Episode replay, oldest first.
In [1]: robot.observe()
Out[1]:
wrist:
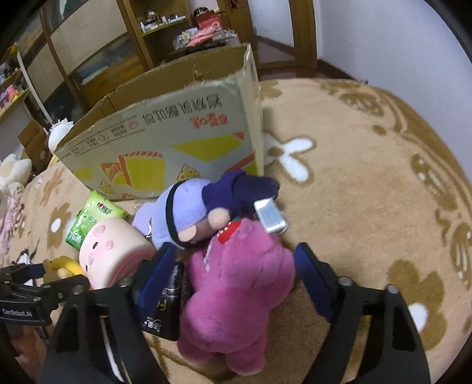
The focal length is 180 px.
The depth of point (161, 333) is 3.8 inches.
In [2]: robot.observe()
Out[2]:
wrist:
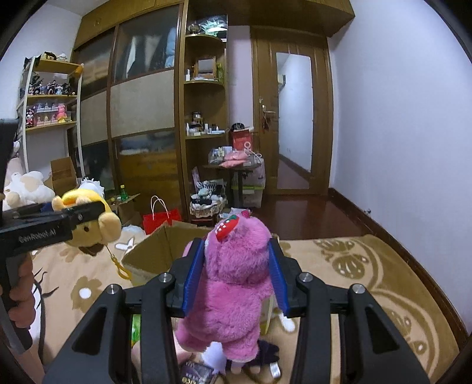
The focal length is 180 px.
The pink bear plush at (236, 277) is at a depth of 4.1 inches.
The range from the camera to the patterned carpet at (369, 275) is 12.0 inches.
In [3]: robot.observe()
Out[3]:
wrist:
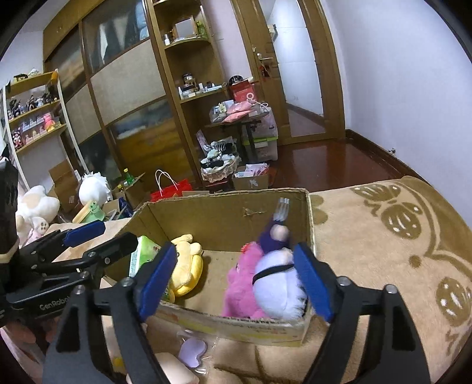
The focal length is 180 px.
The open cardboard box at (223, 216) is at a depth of 9.5 inches.
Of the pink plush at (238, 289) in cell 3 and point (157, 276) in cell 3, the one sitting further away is the pink plush at (238, 289) in cell 3.
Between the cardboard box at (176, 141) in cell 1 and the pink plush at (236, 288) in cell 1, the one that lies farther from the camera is the cardboard box.
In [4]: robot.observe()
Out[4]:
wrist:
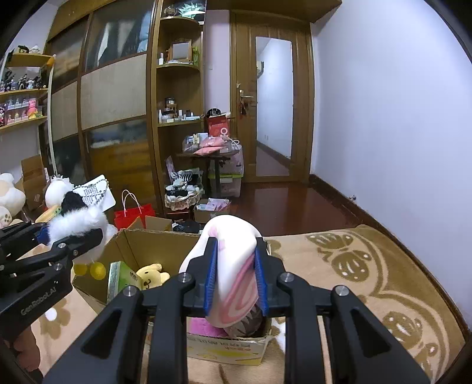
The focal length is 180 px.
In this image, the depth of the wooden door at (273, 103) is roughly 67.2 inches.
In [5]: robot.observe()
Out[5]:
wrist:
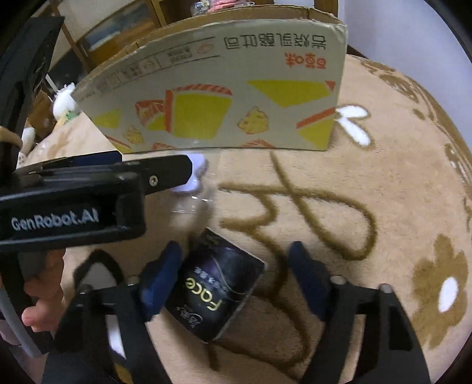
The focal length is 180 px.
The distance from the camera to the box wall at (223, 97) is 4.5 inches.
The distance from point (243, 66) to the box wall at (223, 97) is 1.2 inches.
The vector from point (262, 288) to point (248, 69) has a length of 5.5 inches.
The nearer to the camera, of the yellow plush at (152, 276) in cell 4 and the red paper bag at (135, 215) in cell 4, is the yellow plush.
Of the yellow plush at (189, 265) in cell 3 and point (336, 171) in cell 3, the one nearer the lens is the yellow plush at (189, 265) in cell 3.
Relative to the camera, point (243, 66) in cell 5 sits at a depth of 3.5 inches.
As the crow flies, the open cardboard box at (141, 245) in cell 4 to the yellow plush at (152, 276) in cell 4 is 2.3 inches.
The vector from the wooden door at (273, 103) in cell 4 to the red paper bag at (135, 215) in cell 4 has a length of 65.2 inches.
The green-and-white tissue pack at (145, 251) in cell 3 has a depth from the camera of 7.7 inches.
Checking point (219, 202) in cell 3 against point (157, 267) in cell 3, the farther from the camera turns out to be point (219, 202) in cell 3.
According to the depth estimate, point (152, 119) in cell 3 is 48.5 inches from the camera.
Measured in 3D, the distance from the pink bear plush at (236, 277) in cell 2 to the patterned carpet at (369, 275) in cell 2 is 15.3 inches.
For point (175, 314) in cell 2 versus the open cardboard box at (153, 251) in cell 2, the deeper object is the open cardboard box at (153, 251) in cell 2.
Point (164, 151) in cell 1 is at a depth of 5.3 inches.
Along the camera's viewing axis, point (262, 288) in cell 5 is 4.3 inches out.
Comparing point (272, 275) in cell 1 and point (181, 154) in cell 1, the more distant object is point (181, 154) in cell 1.
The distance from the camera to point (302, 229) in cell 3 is 8.4 inches.
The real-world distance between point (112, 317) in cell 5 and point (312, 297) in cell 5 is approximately 6.8 inches.
